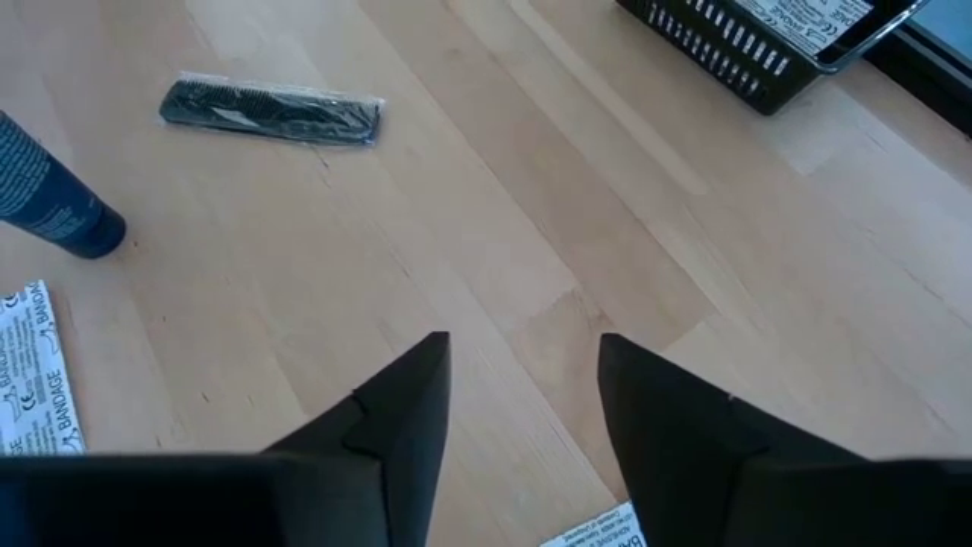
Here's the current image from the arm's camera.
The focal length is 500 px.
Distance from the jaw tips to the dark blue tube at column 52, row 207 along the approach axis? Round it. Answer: approx. 0.11 meters
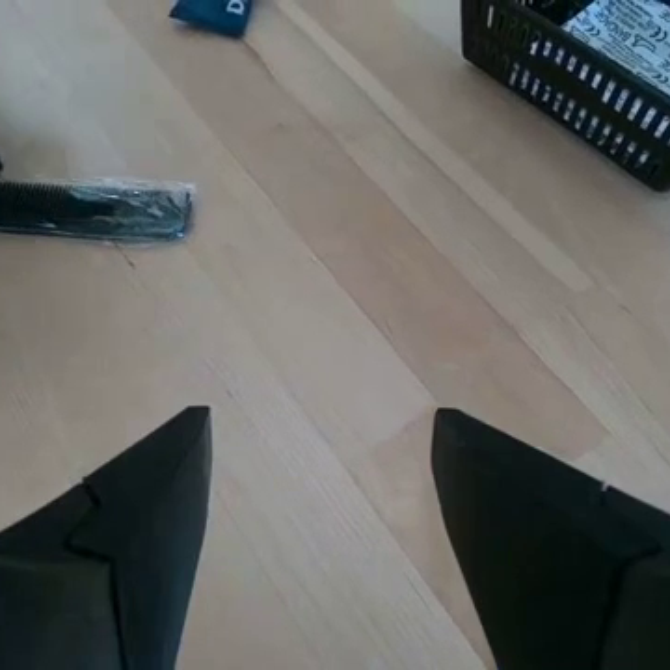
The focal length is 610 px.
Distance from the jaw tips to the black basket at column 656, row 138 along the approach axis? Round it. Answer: approx. 0.18 meters
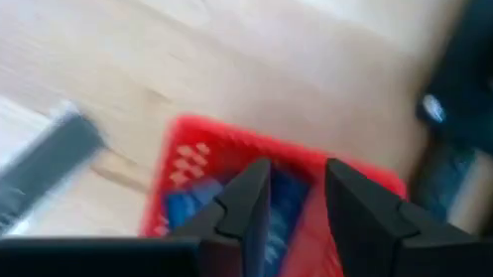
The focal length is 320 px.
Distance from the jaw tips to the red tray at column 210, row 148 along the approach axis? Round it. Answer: approx. 0.05 meters
